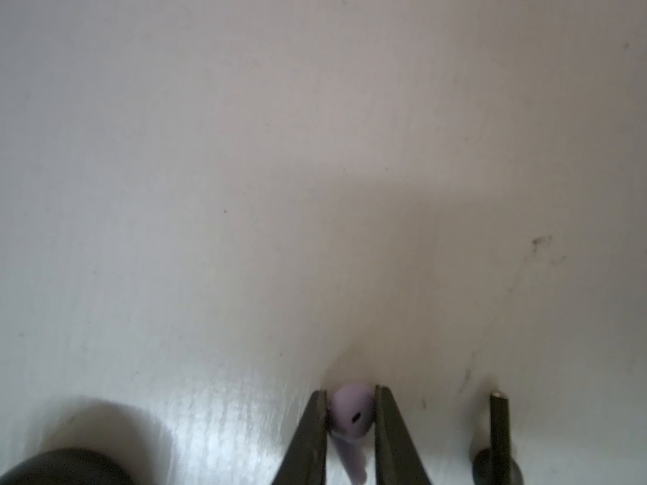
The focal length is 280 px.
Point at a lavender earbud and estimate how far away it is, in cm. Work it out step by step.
Pixel: (352, 408)
Edge pixels: (344, 467), (354, 382)
Size in the image = sqrt((354 - 344)**2 + (467 - 382)**2) = 86 px
Physical size ~ 2.8 cm
Depth = focal length * physical size / size in the image = 280 * 2.8 / 86 = 9.1 cm
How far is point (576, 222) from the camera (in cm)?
10.0
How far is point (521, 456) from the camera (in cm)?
10.0
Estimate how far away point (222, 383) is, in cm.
9.7
